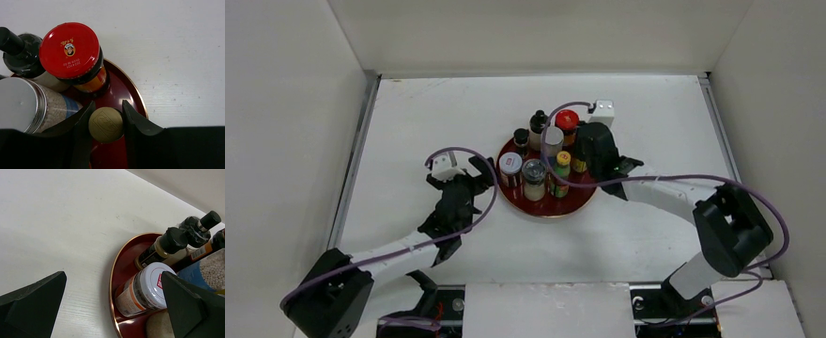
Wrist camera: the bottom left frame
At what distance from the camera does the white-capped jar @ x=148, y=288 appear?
196 millimetres
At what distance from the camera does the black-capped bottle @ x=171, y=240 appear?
248 millimetres
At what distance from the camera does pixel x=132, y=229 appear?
382 millimetres
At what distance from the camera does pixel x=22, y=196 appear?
300 millimetres
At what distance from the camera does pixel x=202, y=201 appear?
606 millimetres
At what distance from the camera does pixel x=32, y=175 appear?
333 millimetres
